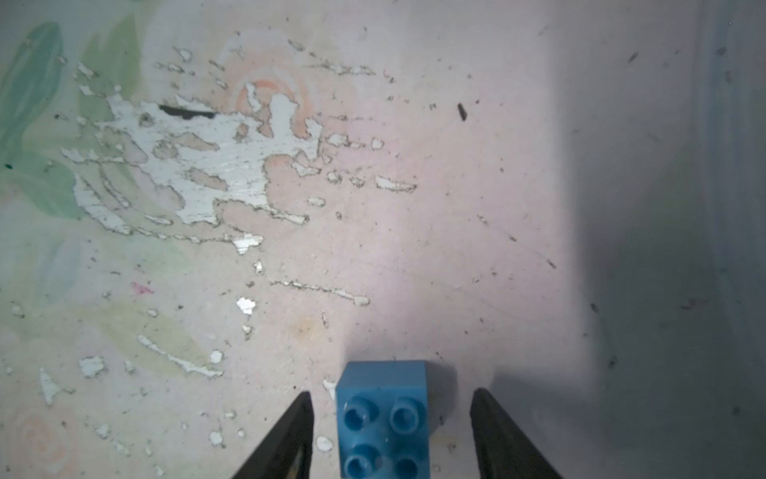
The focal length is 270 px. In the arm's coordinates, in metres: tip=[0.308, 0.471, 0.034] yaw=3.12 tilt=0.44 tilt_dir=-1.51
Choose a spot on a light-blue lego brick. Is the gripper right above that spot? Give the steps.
Light-blue lego brick: pixel (383, 418)
Spot straight below the gripper: (388, 401)
Gap right in the image ~ -0.002 m
Gap up in the image ~ -0.003 m
Image right, in the arm's axes = (cos(yaw), sin(yaw)) = (cos(3.12), sin(3.12)) = (-1.000, 0.022)
Image up, in the arm's axes = (-sin(yaw), cos(yaw)) = (-0.022, -1.000)
Move = gap right * image right + gap up * image up = -0.002 * (-1.000, 0.022) + (-0.003) * (-0.022, -1.000) = (0.002, 0.003) m
Goal = tip + move = (0.308, 0.471) + (0.002, 0.003) = (0.310, 0.474) m
Distance to move = sqrt(0.002**2 + 0.003**2) = 0.004 m
Lined up (within 0.02 m)? 0.004 < 0.02, so yes
